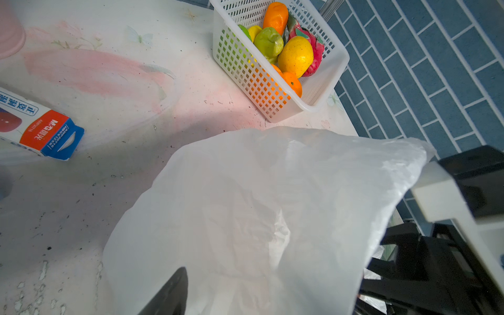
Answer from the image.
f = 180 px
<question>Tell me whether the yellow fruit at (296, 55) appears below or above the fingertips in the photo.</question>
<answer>The yellow fruit at (296, 55) appears above the fingertips in the photo.</answer>
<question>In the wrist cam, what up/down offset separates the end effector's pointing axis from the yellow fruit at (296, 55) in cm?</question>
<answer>A correction of 12.0 cm up.</answer>
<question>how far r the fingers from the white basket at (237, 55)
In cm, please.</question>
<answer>Estimated at 33.1 cm.</answer>
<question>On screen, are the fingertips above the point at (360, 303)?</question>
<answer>Yes.</answer>
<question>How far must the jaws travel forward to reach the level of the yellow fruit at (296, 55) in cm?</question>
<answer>About 37.1 cm, forward only.</answer>
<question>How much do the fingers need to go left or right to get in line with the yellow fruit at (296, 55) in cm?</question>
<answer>Roughly 10.6 cm right.</answer>
